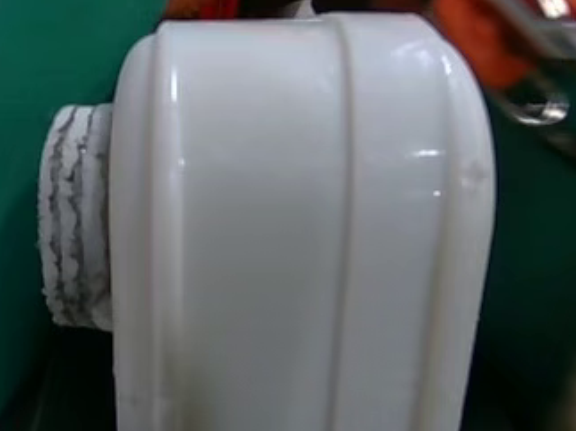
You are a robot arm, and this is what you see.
What distance separates the surface at column 191, row 38 from the camera? Roughly is fine.

63 millimetres

I want to know how far the surface at column 519, row 32 is from the surface at column 88, row 323. Roughly is fine.

51 millimetres

Find the distance between the surface at column 22, row 155 and the camera. Roughly is fine.

71 millimetres

Given 100 millimetres, is the surface at column 88, row 323 nearer the camera than that? (Y/N)

Y

How far away from the viewer does the surface at column 24, row 177 sit? Roughly is fine.

71 millimetres

